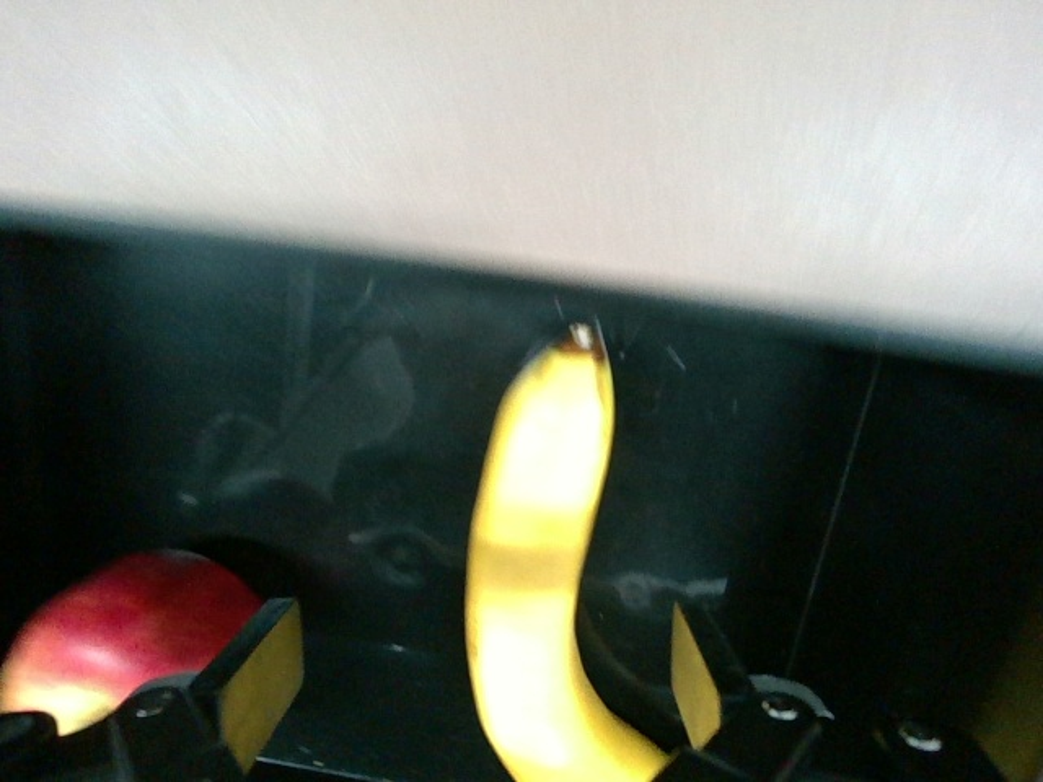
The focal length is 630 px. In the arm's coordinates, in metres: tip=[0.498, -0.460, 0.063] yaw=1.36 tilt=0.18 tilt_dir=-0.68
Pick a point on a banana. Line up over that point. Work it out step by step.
Banana: pixel (551, 732)
Going straight down, the gripper lands at: (500, 576)
Error right in the picture ~ 0.015 m
Error up in the picture ~ -0.055 m
Picture right, in the arm's axes = (cos(yaw), sin(yaw)) = (cos(1.36), sin(1.36)) = (0.209, 0.978)
Picture up, in the arm's axes = (-sin(yaw), cos(yaw)) = (-0.978, 0.209)
Move = error right * picture right + error up * picture up = 0.015 * (0.209, 0.978) + (-0.055) * (-0.978, 0.209) = (0.057, 0.003) m
Target = tip + move = (0.498, -0.460) + (0.057, 0.003) = (0.555, -0.457) m
Length of the move = sqrt(0.057**2 + 0.003**2) = 0.057 m
Already lined up (within 0.02 m)? 0.057 >= 0.02, so no
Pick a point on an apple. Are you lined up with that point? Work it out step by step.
Apple: pixel (157, 611)
Going straight down, the gripper lands at: (500, 576)
Error right in the picture ~ -0.109 m
Error up in the picture ~ -0.012 m
Picture right, in the arm's axes = (cos(yaw), sin(yaw)) = (cos(1.36), sin(1.36)) = (0.209, 0.978)
Picture up, in the arm's axes = (-sin(yaw), cos(yaw)) = (-0.978, 0.209)
Move = error right * picture right + error up * picture up = -0.109 * (0.209, 0.978) + (-0.012) * (-0.978, 0.209) = (-0.011, -0.109) m
Target = tip + move = (0.498, -0.460) + (-0.011, -0.109) = (0.487, -0.569) m
Length of the move = sqrt((-0.011)**2 + (-0.109)**2) = 0.110 m
Lined up (within 0.02 m)? 0.110 >= 0.02, so no
